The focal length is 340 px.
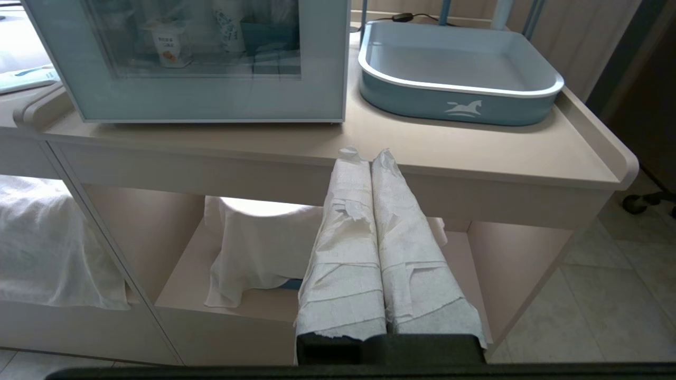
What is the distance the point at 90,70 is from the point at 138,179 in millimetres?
167

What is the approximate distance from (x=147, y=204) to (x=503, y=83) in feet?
2.629

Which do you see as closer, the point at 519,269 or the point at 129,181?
the point at 129,181

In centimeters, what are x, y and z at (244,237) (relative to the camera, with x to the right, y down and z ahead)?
(-21.1, 10.5, 76.4)

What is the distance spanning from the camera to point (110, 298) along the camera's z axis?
32.35 inches

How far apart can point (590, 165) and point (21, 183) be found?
1202 mm

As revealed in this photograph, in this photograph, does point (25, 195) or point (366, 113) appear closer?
point (366, 113)

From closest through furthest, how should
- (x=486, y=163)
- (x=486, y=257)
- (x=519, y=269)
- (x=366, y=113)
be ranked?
(x=486, y=163)
(x=366, y=113)
(x=519, y=269)
(x=486, y=257)

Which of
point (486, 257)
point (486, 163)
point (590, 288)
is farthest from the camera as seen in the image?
point (590, 288)

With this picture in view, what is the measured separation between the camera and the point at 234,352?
0.956 m

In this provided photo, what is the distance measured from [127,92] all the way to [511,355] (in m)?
1.352

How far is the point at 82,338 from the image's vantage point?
3.261 ft

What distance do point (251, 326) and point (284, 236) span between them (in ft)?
0.894

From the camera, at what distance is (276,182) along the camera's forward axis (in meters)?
0.515

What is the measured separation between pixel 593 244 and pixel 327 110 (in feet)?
5.352

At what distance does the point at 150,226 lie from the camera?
0.783 m

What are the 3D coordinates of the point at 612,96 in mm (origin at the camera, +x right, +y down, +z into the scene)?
(1677, -570, 2080)

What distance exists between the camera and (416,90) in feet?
1.753

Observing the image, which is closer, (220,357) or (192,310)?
(192,310)

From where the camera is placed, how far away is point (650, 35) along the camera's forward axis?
1.842 m

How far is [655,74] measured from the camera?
192.1 cm

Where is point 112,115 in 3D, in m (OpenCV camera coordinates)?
(-0.331, -0.109, 0.500)

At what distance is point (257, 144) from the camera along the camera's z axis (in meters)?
0.489
